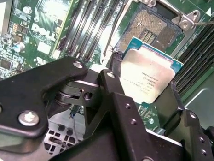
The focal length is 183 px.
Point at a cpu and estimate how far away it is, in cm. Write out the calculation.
Position in the image: (149, 72)
Edges: (121, 61), (166, 86)
Span in the image = sqrt((166 - 121)^2 + (86 - 61)^2) = 51 px
Physical span: about 4.3 cm
Depth = focal length * physical span / span in the image = 183 * 4.3 / 51 = 15.4 cm
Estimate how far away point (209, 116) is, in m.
0.20
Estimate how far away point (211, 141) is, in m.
0.11
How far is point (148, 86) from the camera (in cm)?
15.1
